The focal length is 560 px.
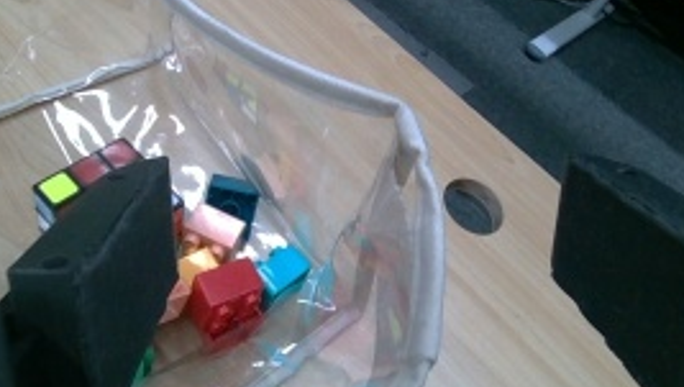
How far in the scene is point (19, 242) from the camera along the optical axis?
0.32 m

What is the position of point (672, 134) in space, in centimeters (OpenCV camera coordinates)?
(99.1, -17.9, 170.1)

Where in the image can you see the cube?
(83, 172)

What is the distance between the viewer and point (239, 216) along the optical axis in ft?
1.13

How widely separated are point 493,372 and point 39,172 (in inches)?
12.30

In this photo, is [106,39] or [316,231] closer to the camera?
[316,231]

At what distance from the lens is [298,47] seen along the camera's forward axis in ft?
1.54

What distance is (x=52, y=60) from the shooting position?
1.270 feet

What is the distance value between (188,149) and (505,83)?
53.95 inches

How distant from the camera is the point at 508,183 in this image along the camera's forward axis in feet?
1.51

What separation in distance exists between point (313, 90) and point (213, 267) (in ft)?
0.55

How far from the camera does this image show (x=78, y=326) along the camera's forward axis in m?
0.07

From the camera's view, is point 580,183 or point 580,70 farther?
point 580,70

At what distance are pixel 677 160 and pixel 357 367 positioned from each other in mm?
1630

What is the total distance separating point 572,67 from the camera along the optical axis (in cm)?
173.0

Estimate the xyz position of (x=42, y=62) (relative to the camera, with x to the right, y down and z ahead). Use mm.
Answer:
(-215, -93, 384)

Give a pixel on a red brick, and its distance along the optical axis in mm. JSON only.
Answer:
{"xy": [226, 296], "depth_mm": 283}

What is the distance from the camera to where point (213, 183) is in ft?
1.13

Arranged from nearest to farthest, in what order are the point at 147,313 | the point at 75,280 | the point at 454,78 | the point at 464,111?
1. the point at 75,280
2. the point at 147,313
3. the point at 464,111
4. the point at 454,78
